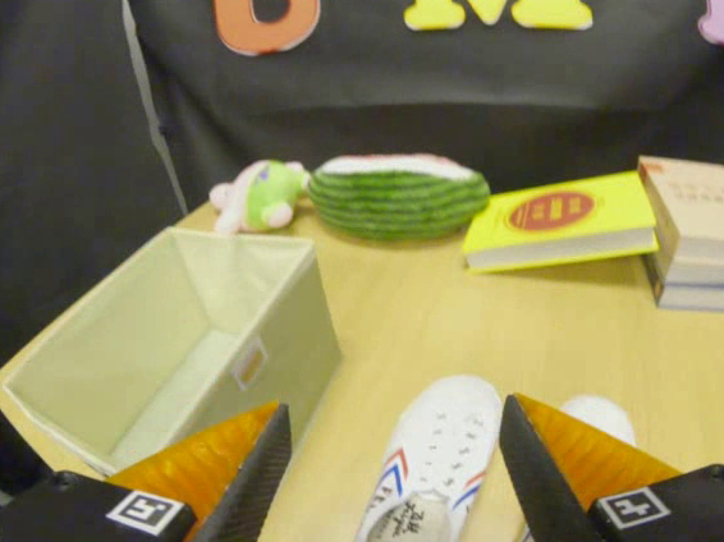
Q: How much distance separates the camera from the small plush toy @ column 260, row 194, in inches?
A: About 26.9 inches from the camera.
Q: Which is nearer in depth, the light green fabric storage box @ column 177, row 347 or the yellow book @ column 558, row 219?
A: The light green fabric storage box is in front.
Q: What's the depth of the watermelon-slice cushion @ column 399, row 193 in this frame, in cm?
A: Close to 59.6 centimeters.
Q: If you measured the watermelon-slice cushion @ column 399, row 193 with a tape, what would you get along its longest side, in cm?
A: 28.7 centimeters or so.
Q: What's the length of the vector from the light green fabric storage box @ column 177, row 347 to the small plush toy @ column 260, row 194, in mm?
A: They're about 343 millimeters apart.
